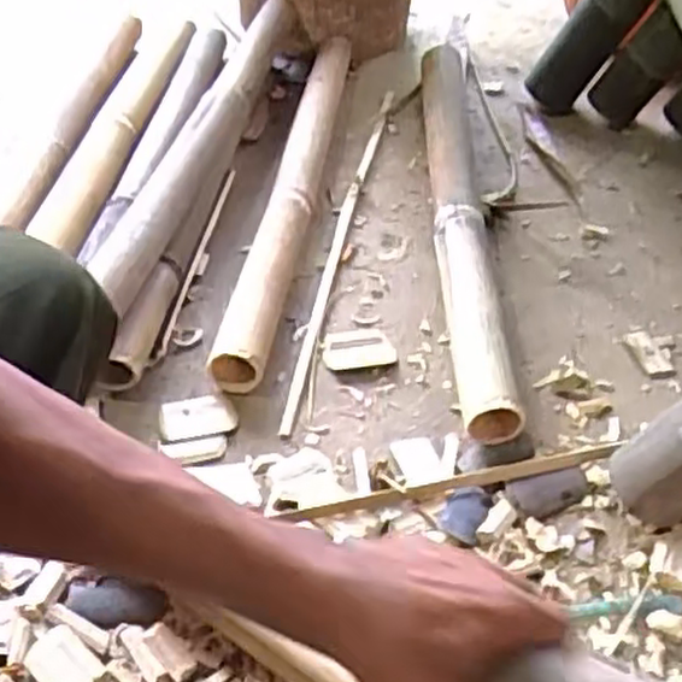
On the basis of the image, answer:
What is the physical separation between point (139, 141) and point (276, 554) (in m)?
0.71

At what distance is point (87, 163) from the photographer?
95.0 cm

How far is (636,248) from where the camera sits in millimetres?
947

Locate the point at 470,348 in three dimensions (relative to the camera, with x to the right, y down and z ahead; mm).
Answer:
(112, 6, 774)

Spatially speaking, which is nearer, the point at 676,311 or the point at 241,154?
the point at 676,311

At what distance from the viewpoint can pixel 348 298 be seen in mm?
883

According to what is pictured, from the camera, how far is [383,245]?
3.104 feet

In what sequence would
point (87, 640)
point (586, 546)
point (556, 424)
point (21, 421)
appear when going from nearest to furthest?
point (21, 421), point (87, 640), point (586, 546), point (556, 424)

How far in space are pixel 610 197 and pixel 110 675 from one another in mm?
734

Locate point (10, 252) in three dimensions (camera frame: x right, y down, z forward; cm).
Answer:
(-18.8, -5.1, 48.1)

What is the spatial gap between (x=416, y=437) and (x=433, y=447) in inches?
0.68

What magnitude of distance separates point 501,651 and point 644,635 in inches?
9.70

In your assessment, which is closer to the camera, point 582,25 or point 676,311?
point 676,311

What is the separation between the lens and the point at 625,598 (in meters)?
0.67

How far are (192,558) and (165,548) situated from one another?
0.01 m

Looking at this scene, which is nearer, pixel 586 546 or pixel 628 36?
pixel 586 546

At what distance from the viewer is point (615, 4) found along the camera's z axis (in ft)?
3.47

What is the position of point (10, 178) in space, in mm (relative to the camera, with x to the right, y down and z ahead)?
(-386, -189, 986)

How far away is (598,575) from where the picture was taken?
0.68 m

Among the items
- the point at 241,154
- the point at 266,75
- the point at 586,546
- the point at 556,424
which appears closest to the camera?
the point at 586,546

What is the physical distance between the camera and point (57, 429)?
367 mm

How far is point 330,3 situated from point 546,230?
457 millimetres

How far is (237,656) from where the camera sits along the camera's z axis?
2.004 feet
